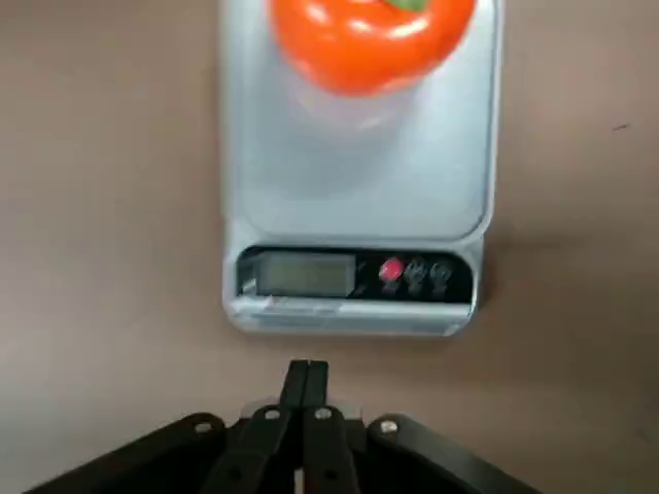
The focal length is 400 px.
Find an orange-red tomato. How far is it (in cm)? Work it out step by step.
Position in the image: (355, 46)
Endpoints: (282, 47), (454, 47)
Apparent size = 454 - 282 = 172 px
Actual size ≈ 7.0 cm
Depth = focal length · actual size / apparent size = 400 · 7.0 / 172 = 16.3 cm
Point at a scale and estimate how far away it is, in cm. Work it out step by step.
Position in the image: (360, 198)
Endpoints: (222, 168), (494, 168)
Apparent size = 494 - 222 = 272 px
Actual size ≈ 14.6 cm
Depth = focal length · actual size / apparent size = 400 · 14.6 / 272 = 21.5 cm
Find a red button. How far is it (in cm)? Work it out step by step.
Position in the image: (392, 268)
Endpoints: (382, 279), (400, 261)
Apparent size = √((400 - 382)² + (279 - 261)²) = 25 px
Actual size ≈ 1.5 cm
Depth = focal length · actual size / apparent size = 400 · 1.5 / 25 = 24.0 cm
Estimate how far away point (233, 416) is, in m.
0.263
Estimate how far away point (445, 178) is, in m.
0.216
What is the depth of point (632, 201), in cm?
25.2
